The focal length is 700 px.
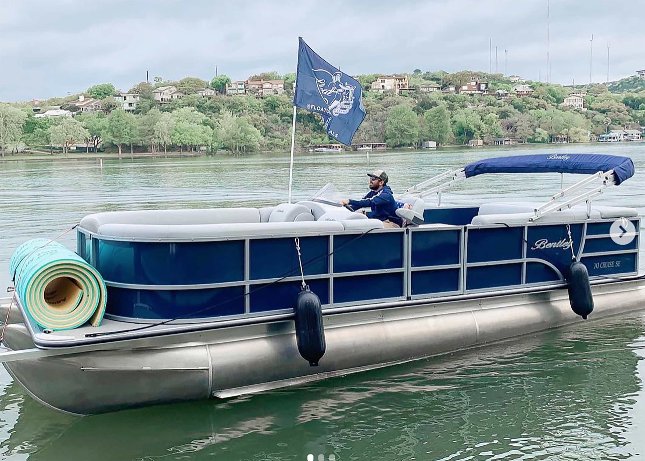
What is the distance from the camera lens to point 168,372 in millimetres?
6707

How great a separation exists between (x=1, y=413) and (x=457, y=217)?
6.87 m

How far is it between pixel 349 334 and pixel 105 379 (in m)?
2.61

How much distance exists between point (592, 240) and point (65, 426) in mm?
7017

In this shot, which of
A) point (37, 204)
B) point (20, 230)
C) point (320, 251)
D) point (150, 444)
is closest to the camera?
point (150, 444)

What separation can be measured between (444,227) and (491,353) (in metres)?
1.76

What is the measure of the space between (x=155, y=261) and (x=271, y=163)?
66.8 meters

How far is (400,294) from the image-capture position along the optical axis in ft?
26.7

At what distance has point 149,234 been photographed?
6.82 metres

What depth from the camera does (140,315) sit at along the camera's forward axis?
6.93m

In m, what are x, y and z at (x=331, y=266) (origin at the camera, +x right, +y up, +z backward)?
(0.10, -0.39, -7.68)

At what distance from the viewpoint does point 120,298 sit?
23.0 feet

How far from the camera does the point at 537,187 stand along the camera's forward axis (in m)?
35.5

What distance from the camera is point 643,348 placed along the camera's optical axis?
30.0 feet

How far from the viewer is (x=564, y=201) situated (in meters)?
10.0

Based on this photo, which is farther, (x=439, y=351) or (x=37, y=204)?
(x=37, y=204)

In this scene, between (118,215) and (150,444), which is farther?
(118,215)

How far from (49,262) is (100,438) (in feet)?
5.56

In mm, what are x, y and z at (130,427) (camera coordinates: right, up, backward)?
(-1826, -1872, -6695)

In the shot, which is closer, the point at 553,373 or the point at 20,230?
the point at 553,373

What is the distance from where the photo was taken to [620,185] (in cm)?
3366

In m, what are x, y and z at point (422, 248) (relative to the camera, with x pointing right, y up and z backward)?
(1.17, -0.21, -8.26)

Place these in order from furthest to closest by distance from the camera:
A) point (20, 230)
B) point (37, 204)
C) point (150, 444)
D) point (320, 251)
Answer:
point (37, 204), point (20, 230), point (320, 251), point (150, 444)
